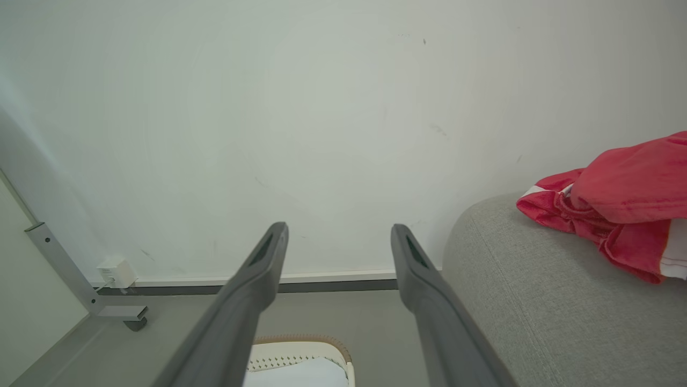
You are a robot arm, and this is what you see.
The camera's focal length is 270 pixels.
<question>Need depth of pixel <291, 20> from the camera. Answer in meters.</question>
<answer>0.483 m.</answer>
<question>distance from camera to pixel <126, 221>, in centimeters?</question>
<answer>Estimated at 79.4 cm.</answer>
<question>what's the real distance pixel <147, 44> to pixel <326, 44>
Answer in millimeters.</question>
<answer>Best guess: 388 mm.</answer>
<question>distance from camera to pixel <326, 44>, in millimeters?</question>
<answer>Its depth is about 494 mm.</answer>
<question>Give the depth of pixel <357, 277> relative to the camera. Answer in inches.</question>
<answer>That's 29.7 in.</answer>
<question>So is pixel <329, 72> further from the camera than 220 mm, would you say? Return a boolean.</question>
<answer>true</answer>
